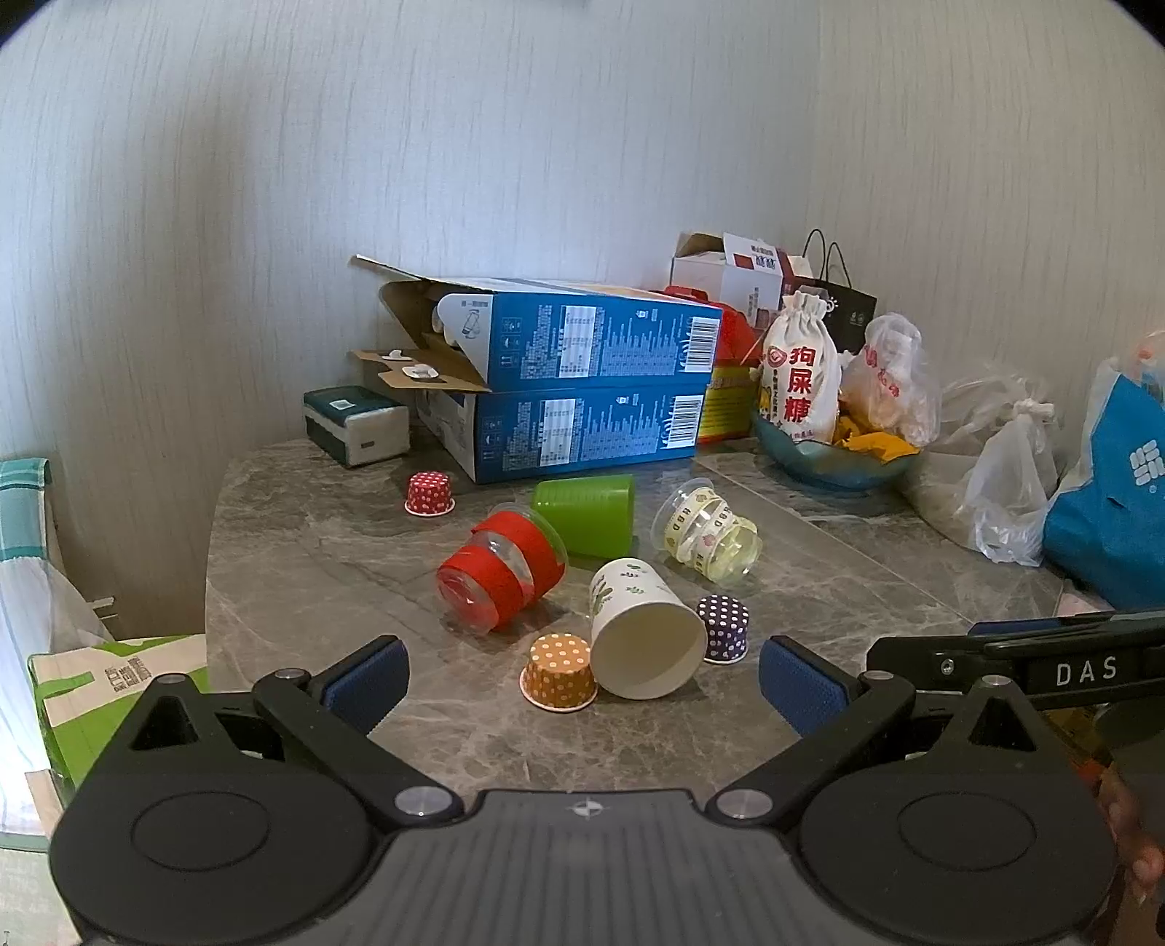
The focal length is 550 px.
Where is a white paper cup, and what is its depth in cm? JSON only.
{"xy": [649, 642], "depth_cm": 30.9}
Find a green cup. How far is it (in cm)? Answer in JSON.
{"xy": [588, 510], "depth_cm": 43.4}
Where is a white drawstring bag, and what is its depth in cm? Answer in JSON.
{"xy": [799, 359], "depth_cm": 60.7}
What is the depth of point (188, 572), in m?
0.644
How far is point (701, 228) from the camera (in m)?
0.881
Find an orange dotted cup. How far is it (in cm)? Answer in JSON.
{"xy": [555, 681], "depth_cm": 30.5}
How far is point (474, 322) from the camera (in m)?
0.482
